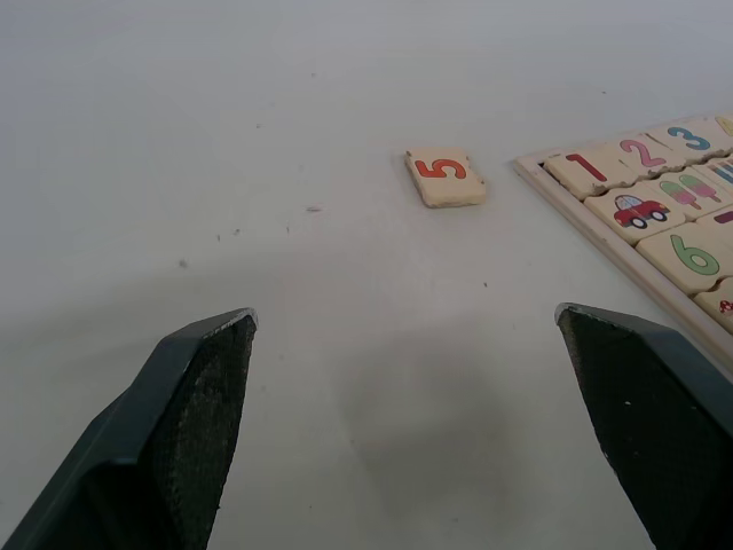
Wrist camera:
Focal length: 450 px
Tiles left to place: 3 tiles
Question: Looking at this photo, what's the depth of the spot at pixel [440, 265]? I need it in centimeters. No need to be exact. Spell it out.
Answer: Sixteen centimetres

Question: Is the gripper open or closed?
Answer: The gripper is open, with nothing between its jaws.

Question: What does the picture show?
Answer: A gripper's two dark jaws above a white surface, with a loose tile marked 5 and a wooden tray of number and picture tiles to the right.

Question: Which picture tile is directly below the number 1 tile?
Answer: The red car tile.

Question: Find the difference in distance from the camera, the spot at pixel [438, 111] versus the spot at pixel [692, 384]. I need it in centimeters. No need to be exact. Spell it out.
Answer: Seventeen centimetres

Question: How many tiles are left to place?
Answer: 3 tiles

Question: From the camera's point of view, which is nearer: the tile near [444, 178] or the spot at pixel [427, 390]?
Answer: The spot at pixel [427, 390]

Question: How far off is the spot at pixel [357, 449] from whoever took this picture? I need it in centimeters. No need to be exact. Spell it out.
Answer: Twelve centimetres

